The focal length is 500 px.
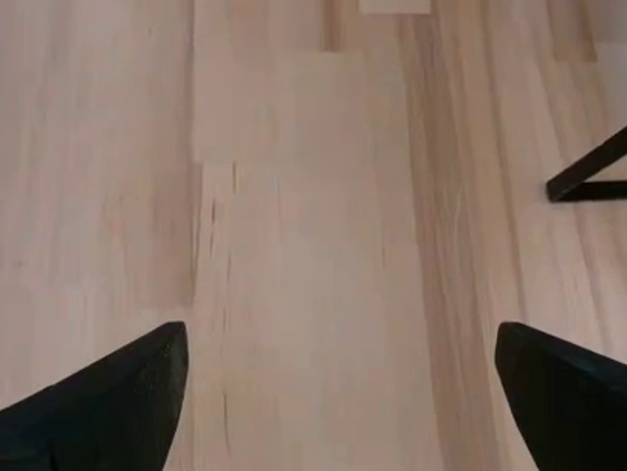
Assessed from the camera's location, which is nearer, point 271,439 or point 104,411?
point 104,411

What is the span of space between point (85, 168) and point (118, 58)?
0.06 m

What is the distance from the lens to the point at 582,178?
241 millimetres

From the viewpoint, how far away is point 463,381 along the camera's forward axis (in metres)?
0.24

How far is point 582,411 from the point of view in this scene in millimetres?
80

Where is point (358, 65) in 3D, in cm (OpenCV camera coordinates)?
(2.4, -9.3, 27.9)

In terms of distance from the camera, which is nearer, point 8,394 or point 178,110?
point 8,394

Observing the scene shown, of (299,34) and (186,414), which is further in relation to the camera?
(299,34)

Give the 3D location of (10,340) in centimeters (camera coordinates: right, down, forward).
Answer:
(-13.7, 4.7, 22.0)

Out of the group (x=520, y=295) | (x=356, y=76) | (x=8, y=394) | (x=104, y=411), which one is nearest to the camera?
(x=104, y=411)

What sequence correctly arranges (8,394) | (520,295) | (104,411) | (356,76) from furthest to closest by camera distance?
(356,76) → (520,295) → (8,394) → (104,411)

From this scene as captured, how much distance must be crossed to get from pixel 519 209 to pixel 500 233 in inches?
0.68

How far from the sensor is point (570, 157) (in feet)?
0.91

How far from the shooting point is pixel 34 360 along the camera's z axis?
219 mm

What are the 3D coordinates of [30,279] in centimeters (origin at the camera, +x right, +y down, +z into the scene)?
(-13.2, 2.1, 22.9)

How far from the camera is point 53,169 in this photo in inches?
9.63

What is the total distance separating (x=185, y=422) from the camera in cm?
21.8

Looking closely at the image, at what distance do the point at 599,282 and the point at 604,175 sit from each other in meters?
0.06

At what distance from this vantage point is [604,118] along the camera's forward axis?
28.6 centimetres

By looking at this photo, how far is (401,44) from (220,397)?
0.695ft

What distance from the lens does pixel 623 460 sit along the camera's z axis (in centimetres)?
7.1

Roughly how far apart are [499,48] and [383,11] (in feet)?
0.23

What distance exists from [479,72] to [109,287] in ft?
0.75
